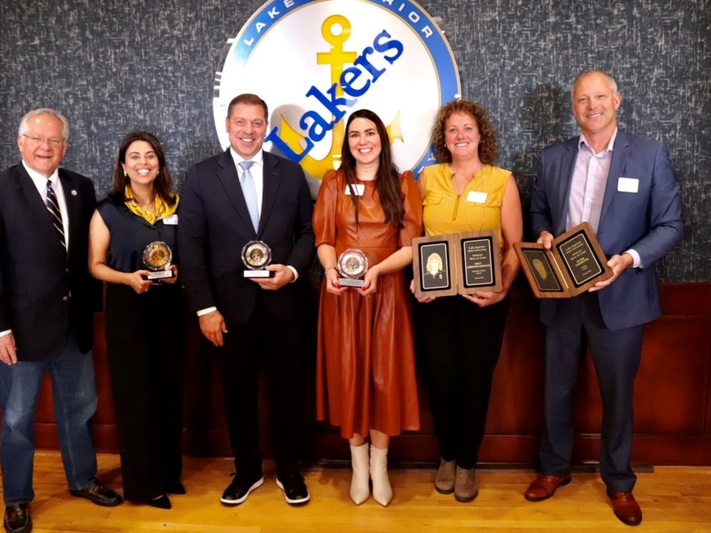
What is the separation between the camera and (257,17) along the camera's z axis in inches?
108

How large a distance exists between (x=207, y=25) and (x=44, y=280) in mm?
1454

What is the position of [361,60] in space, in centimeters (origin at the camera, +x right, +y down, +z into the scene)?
(3, -100, 273)

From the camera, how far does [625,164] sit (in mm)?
2262

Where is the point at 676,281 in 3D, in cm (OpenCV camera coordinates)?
(156, 7, 277)

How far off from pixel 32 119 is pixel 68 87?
74cm

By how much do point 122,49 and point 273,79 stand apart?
0.79 metres

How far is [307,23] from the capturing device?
2.74 meters

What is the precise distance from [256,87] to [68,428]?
5.98 feet

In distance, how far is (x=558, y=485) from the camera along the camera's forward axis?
259 centimetres

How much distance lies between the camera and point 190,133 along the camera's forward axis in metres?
2.83

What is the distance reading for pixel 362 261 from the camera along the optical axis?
2216mm

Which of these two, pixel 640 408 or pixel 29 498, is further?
pixel 640 408

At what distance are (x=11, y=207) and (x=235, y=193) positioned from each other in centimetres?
87

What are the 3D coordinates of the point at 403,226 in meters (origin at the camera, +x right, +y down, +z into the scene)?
(0.20, -0.17, 2.31)

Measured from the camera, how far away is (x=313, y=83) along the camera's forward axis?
9.09 ft

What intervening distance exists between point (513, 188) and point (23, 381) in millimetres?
2170

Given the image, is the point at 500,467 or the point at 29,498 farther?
the point at 500,467

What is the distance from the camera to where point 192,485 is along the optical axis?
8.69 ft

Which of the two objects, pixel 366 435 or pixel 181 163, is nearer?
pixel 366 435

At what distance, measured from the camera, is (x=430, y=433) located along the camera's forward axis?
2.87m
